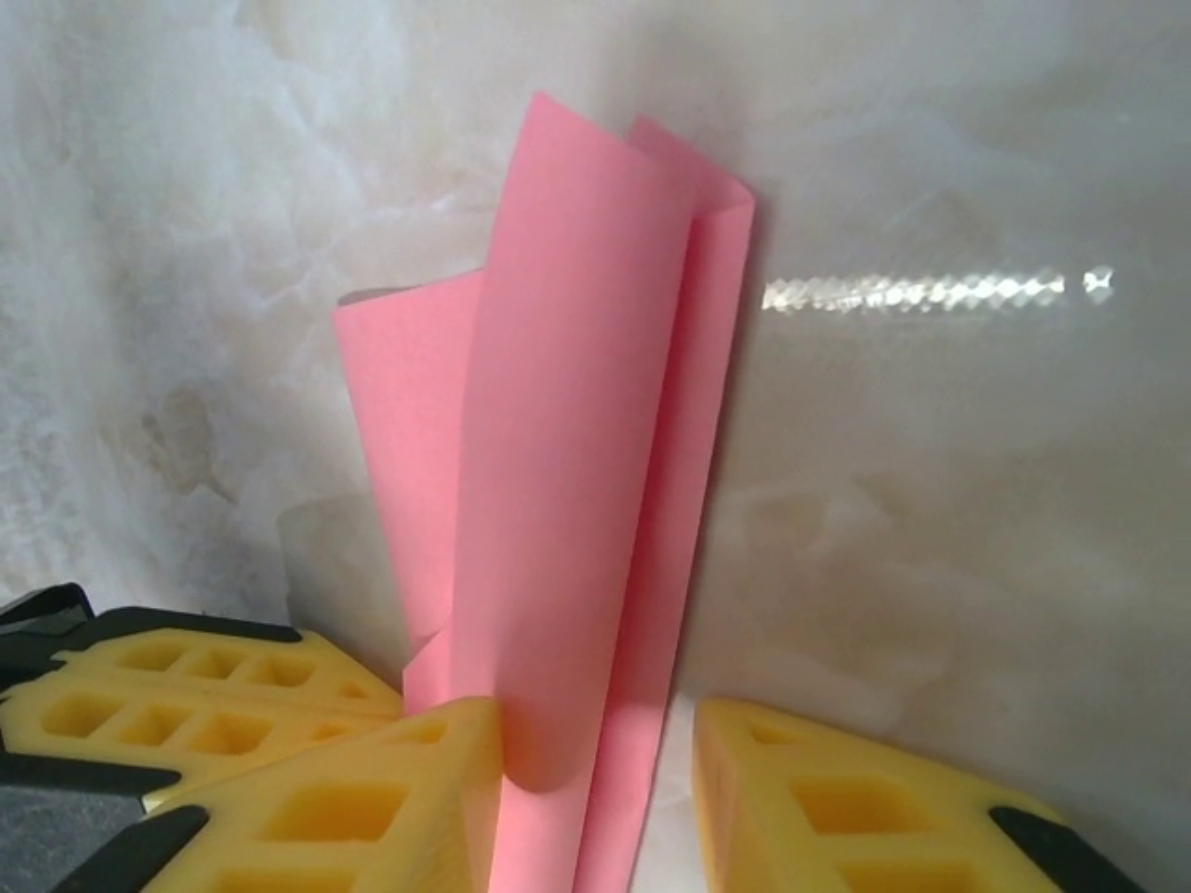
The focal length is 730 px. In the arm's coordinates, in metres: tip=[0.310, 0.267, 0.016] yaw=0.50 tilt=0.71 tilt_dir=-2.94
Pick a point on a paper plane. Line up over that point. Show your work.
Paper plane: pixel (559, 373)
Going straight down, the gripper lands at: (620, 715)
Error right in the picture: about -0.006 m
Error up in the picture: about 0.045 m
Picture right, in the arm's axes = (cos(yaw), sin(yaw)) = (cos(0.50), sin(0.50)) = (0.878, 0.479)
Picture up, in the arm's axes = (-sin(yaw), cos(yaw)) = (-0.479, 0.878)
Move = error right * picture right + error up * picture up = -0.006 * (0.878, 0.479) + 0.045 * (-0.479, 0.878) = (-0.027, 0.037) m
Goal = tip + move = (0.310, 0.267) + (-0.027, 0.037) = (0.283, 0.304) m
Length of the move = sqrt((-0.027)^2 + 0.037^2) = 0.046 m
Already lined up (within 0.02 m)? 0.046 >= 0.02, so no
